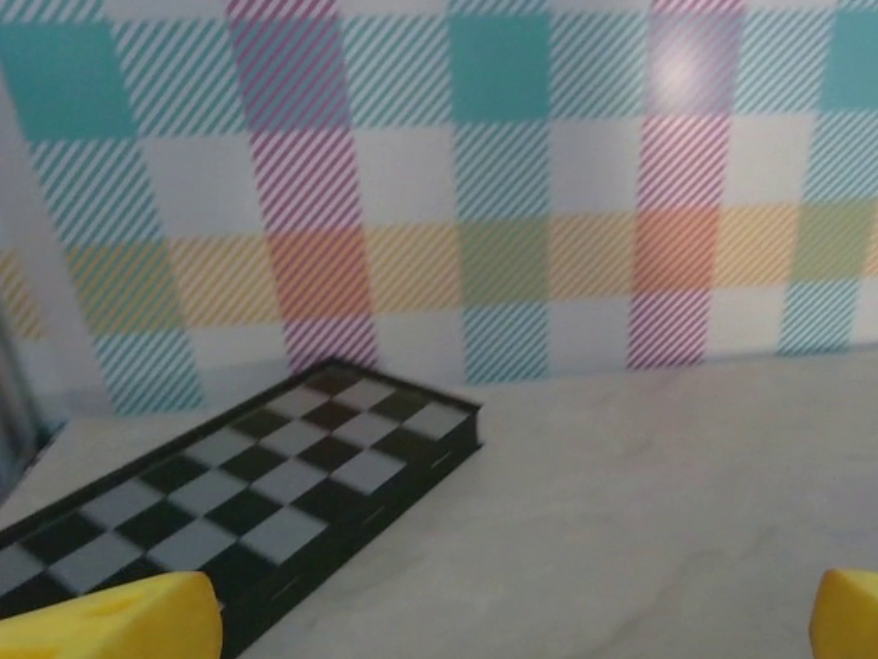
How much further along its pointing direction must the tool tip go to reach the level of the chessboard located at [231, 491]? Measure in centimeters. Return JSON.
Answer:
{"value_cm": 31.0}
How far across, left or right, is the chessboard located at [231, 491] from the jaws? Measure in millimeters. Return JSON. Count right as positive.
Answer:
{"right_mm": -196}
